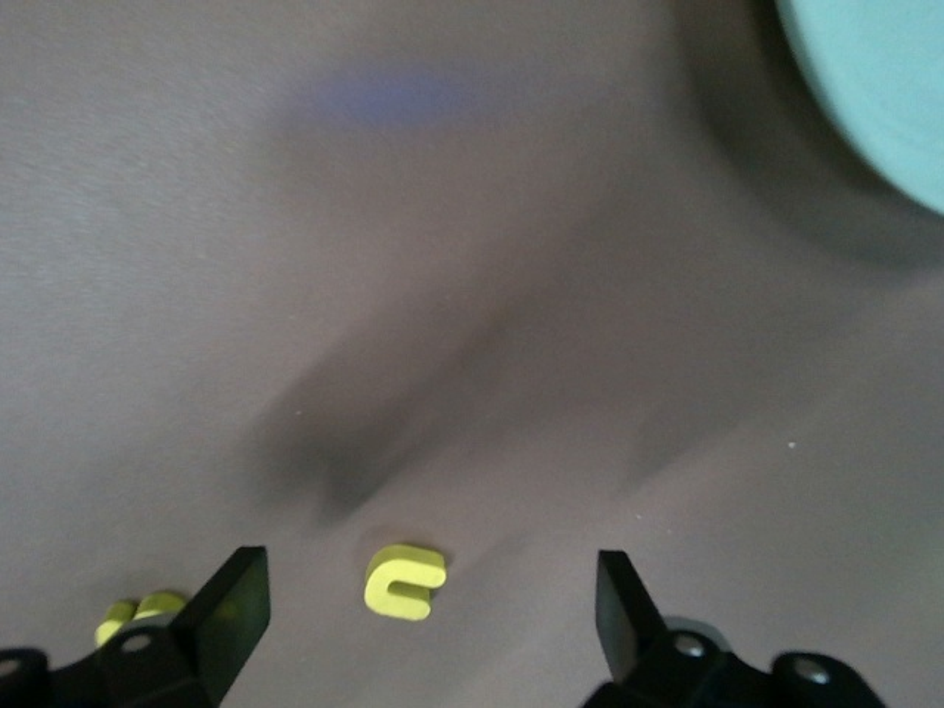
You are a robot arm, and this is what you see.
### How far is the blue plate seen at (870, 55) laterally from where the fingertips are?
0.113 metres to the right

